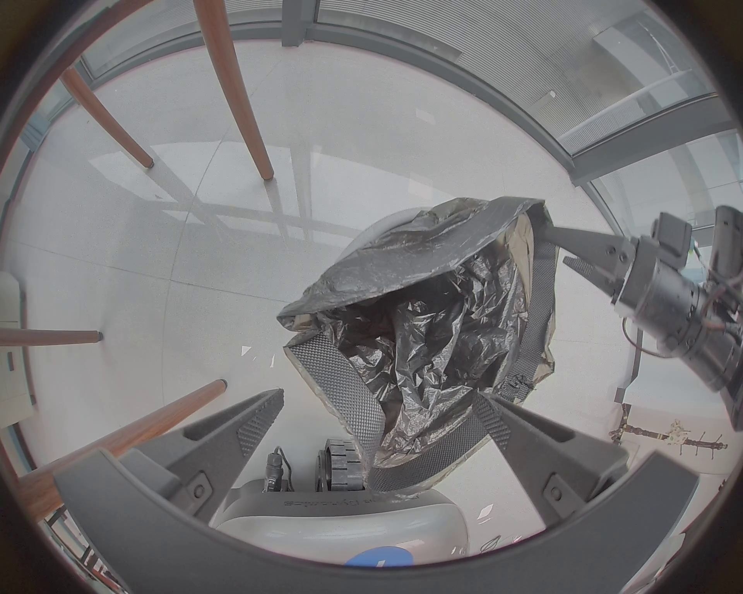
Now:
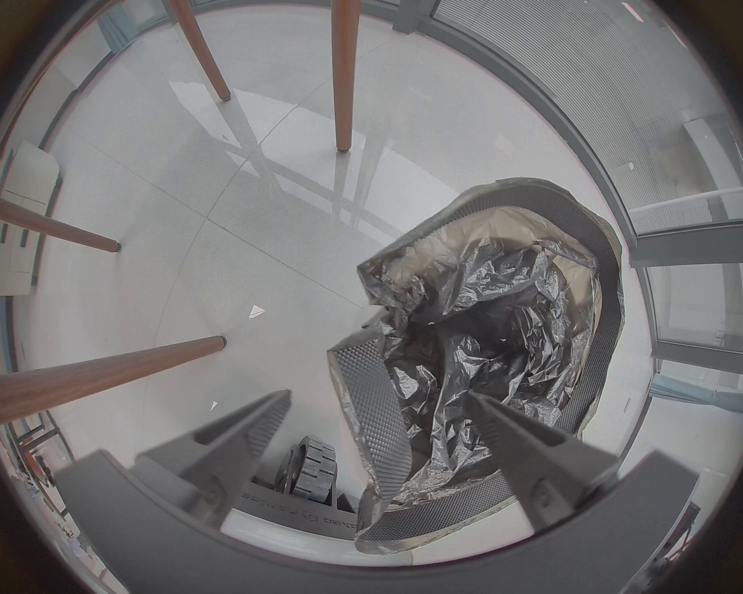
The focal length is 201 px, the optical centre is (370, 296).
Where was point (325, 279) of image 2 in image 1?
[295, 295]
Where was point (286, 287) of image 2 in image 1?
[264, 315]
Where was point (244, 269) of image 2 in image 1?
[220, 312]
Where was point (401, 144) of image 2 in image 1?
[324, 149]
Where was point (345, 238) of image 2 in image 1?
[300, 253]
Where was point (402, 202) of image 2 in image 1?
[341, 202]
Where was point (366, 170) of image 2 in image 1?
[300, 184]
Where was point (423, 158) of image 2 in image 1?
[349, 155]
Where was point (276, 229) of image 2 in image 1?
[236, 266]
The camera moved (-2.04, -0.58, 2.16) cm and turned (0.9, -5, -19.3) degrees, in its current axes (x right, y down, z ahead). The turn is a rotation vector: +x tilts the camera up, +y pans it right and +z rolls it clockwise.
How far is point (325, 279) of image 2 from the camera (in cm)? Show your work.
Same point in image 1: (295, 295)
Lens distortion: small
Without the rotation = (295, 295) rotated by (-0.9, 5, 19.3) degrees = (318, 277)
Parallax in x = 318 - 325 = -7 px, too small to triangulate
Depth ≈ 33.6 cm
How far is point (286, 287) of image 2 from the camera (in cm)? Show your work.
Same point in image 1: (264, 315)
Lens distortion: too large to triangulate
Depth ≈ 32.6 cm
